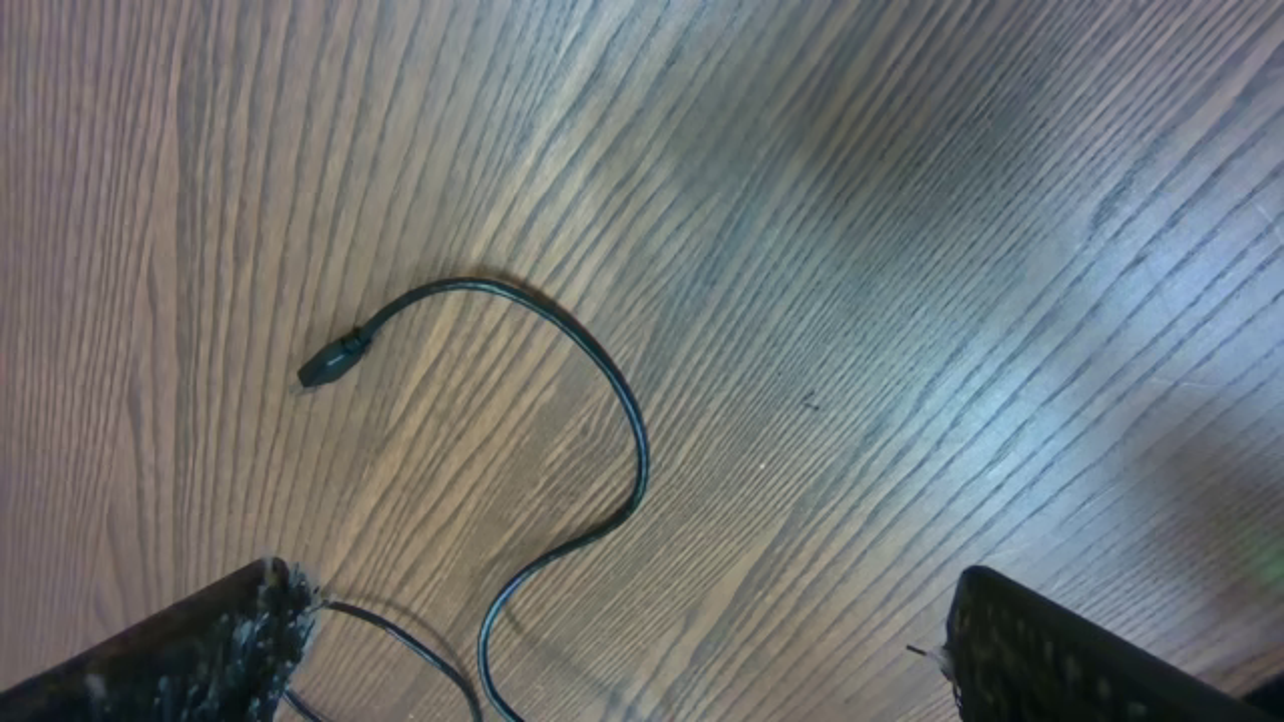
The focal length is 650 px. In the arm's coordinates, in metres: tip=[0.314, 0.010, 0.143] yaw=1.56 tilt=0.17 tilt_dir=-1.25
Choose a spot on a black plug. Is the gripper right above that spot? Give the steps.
Black plug: pixel (342, 353)
Going straight down, the gripper lands at: (708, 256)
Offset right in the image: about -0.153 m
Offset up in the image: about -0.052 m
Image right, in the arm's axes = (cos(yaw), sin(yaw)) = (cos(1.56), sin(1.56)) = (0.011, 1.000)
Image up, in the arm's axes = (-sin(yaw), cos(yaw)) = (-1.000, 0.011)
Move = offset right * image right + offset up * image up = -0.153 * (0.011, 1.000) + (-0.052) * (-1.000, 0.011) = (0.050, -0.154) m
Target = tip + move = (0.314, 0.010) + (0.050, -0.154) = (0.364, -0.144) m
Distance to move = sqrt(0.050^2 + (-0.154)^2) = 0.162 m
Lined up (within 0.02 m)? 0.162 >= 0.02, so no
